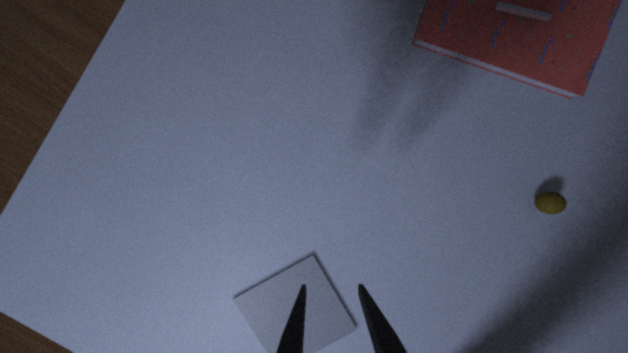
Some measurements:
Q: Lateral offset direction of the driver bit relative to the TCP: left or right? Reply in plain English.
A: Right, I think.
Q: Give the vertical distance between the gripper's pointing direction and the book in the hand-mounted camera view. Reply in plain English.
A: Move 213 mm up.
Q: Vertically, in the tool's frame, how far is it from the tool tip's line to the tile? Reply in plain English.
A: That's 80 mm down, gripper frame.
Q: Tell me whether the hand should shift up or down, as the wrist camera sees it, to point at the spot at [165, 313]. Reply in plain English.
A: Move down in the image.
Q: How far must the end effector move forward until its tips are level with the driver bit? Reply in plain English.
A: 97 mm from the fingertips.
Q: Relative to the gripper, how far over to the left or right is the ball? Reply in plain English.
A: Roughly 242 mm to the right.
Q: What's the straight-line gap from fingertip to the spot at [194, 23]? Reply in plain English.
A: 291 mm.
